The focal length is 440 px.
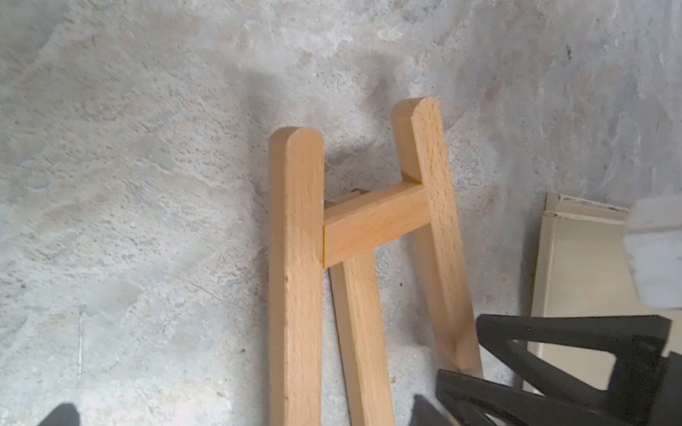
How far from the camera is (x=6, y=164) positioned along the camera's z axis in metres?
0.127

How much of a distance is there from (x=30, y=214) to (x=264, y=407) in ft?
0.431

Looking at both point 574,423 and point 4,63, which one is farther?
point 574,423

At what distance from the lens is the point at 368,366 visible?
8.84 inches

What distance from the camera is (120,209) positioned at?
154 millimetres

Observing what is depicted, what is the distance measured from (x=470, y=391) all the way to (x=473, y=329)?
0.031m

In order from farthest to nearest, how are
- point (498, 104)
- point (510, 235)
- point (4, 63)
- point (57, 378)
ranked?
1. point (510, 235)
2. point (498, 104)
3. point (57, 378)
4. point (4, 63)

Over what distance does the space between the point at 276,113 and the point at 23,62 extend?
0.102 meters

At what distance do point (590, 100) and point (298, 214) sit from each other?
27.5cm

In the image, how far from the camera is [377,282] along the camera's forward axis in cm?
24.3

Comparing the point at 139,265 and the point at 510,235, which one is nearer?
the point at 139,265

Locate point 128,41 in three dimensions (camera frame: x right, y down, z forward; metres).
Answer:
(-0.080, -0.060, 0.147)

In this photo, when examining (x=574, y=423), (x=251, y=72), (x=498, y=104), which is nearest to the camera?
(x=251, y=72)

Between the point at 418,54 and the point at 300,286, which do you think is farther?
the point at 418,54

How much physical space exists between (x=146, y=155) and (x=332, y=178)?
0.092 m

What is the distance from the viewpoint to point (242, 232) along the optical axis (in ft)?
0.617

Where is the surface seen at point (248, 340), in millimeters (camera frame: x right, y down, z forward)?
(-43, 54, 197)

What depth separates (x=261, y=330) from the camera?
20.1 cm

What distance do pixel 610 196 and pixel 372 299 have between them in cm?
25.4

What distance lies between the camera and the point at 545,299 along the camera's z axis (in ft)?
1.060

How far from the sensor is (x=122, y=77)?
147mm

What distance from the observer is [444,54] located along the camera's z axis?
25.5 cm

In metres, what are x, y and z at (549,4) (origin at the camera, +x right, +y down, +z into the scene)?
(0.133, -0.129, 0.310)
